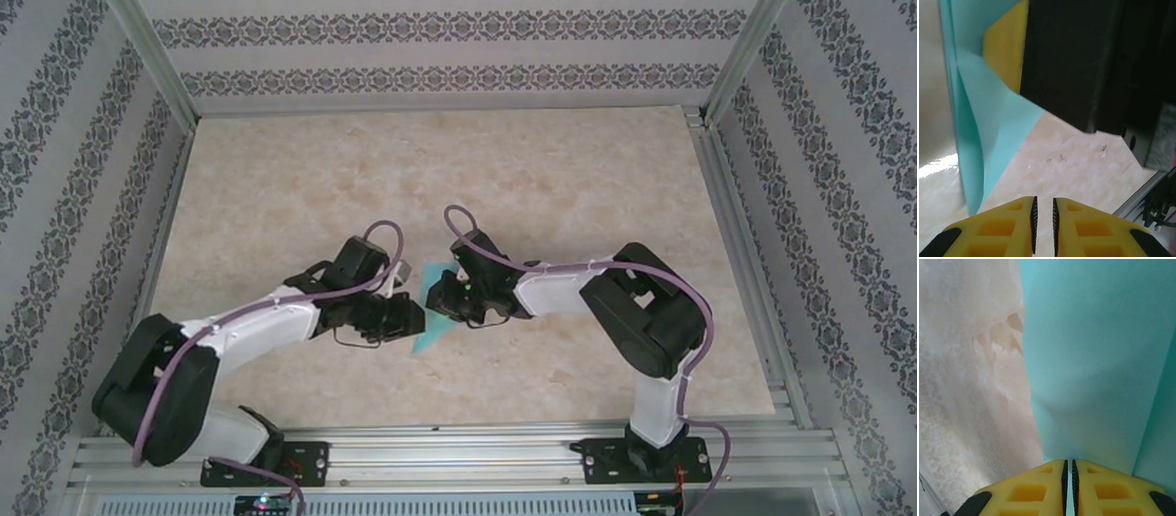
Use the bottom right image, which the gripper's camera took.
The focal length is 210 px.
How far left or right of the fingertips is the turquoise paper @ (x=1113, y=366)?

1.4 centimeters to the right

